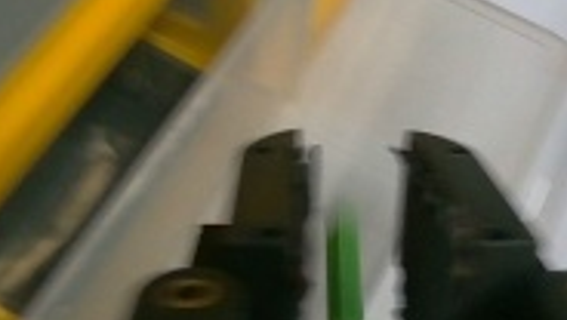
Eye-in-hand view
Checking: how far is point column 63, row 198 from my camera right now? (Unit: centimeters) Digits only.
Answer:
24.3
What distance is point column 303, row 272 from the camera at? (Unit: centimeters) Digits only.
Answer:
8.1
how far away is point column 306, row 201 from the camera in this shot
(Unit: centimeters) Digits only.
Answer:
9.5
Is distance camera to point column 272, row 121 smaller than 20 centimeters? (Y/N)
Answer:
N
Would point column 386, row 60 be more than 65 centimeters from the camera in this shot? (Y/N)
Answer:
N
